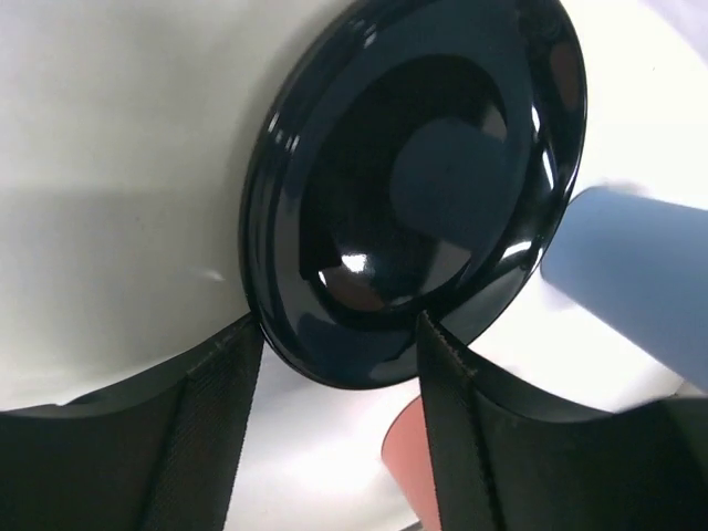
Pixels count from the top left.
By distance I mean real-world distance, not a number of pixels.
The distance separating pixel (644, 167) and pixel (694, 301) is roughly 0.118 m.
The real-world distance between pixel (424, 372) and pixel (105, 206) is approximately 0.096 m.
Checking pixel (138, 486) against pixel (644, 167), the one with less depth is pixel (138, 486).
In this image, the depth of pixel (553, 200) is roughly 0.186 m.
For pixel (531, 52) versus pixel (424, 372), closer to the camera is pixel (424, 372).
